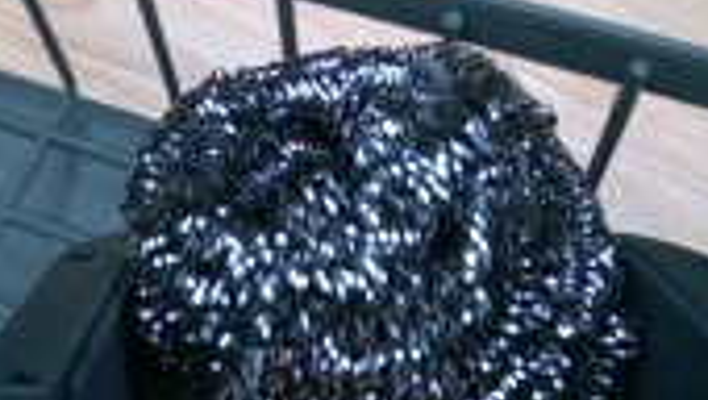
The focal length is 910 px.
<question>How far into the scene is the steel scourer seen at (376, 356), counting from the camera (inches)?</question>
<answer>3.2 inches</answer>
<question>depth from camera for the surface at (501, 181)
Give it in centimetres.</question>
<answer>8.9 centimetres</answer>
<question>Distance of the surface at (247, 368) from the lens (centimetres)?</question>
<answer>8.2 centimetres</answer>
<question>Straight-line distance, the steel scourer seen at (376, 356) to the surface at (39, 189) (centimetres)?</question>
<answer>13.4 centimetres</answer>
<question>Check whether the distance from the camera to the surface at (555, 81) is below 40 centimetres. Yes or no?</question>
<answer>yes</answer>
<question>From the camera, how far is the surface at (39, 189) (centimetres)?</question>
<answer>19.4 centimetres</answer>
